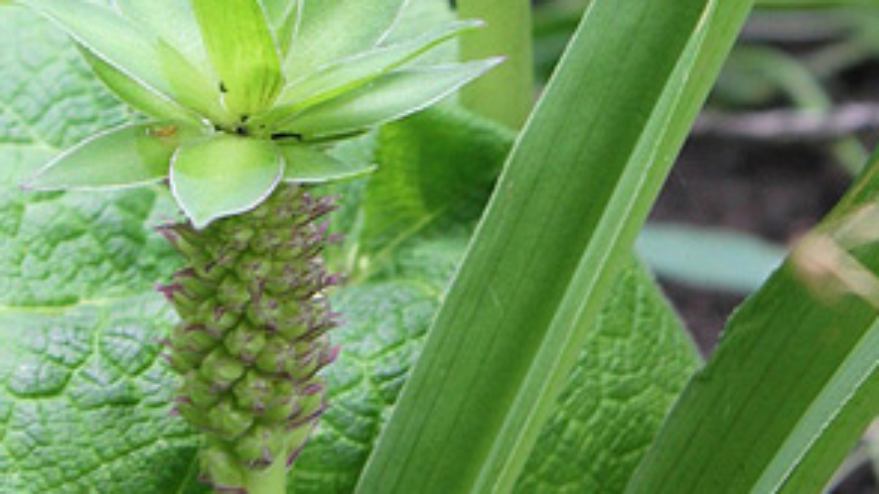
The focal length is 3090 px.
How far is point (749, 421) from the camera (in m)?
0.526
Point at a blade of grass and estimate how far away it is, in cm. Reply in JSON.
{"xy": [642, 81], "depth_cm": 52.2}
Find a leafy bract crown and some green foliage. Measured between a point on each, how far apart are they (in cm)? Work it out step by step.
Leafy bract crown: pixel (248, 49), depth ≈ 46.6 cm
Green foliage: pixel (75, 379), depth ≈ 53.6 cm
Difference across the image ≈ 6.8 cm
Depth difference = 53.6 - 46.6 = 7.0 cm
Distance = sqrt(difference across the image^2 + depth difference^2) = sqrt(6.8^2 + 7.0^2) = 9.8 cm
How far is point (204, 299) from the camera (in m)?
0.485
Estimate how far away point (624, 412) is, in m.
0.572
